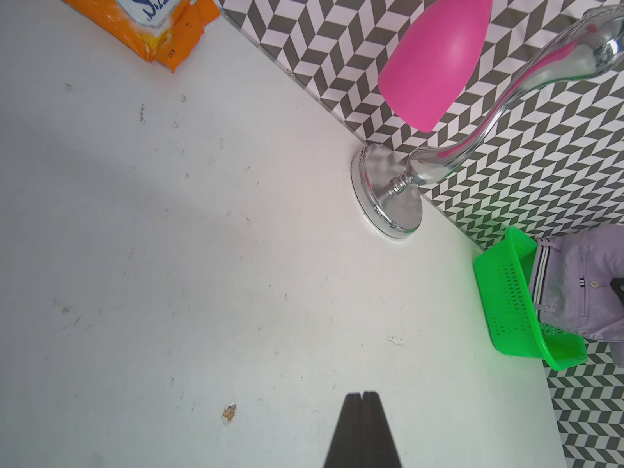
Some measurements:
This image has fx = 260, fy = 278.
(1) how much behind the point at (230, 438) is the long pants near (585, 284)
Report lengths in cm. Answer in a sentence.
Solution: That's about 24.9 cm.
(2) Depth check: is the point at (594, 363) in front of the point at (117, 220) from the camera's point of view?
Solution: no
(3) How far is the point at (413, 28) from where the picture was taken? Report lengths in cm. Tell me briefly.
Solution: Approximately 25.8 cm.
(4) I'm trying to tell which is farther from the camera, the point at (205, 149) or the point at (546, 187). Tell me briefly.
Solution: the point at (546, 187)
(5) Give the depth of the point at (186, 36) relative to the camera. Report lengths in cm. Answer in a sentence.
Solution: It's 27.7 cm away.
